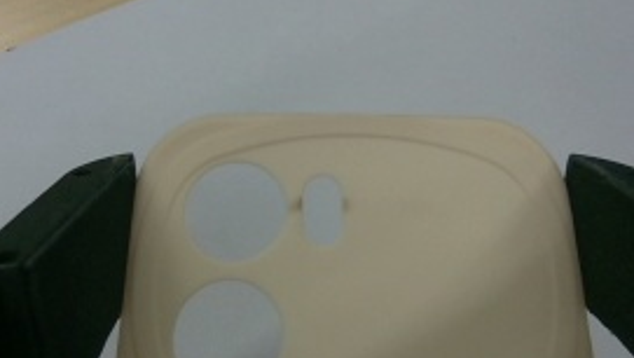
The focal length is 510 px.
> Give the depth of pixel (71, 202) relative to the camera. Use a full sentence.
The distance between the lens and pixel (71, 202) is 7.5 cm.
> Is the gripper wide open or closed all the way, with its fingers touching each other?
The gripper is open, with its two fingers far apart.
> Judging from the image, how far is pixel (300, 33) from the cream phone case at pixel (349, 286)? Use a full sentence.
Pixel (300, 33) and the cream phone case at pixel (349, 286) are 19.9 cm apart.
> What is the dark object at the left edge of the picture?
It is one of the gripper's fingers.
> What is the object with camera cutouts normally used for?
Protecting a phone
